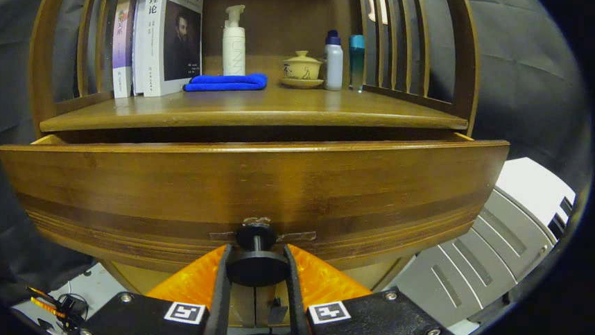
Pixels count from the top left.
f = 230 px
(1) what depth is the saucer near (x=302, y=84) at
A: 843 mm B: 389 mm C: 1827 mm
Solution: B
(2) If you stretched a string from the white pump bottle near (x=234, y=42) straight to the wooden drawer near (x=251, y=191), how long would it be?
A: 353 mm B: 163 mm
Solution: A
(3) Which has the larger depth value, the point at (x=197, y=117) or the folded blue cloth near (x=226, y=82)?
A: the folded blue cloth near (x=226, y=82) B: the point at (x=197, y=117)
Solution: A
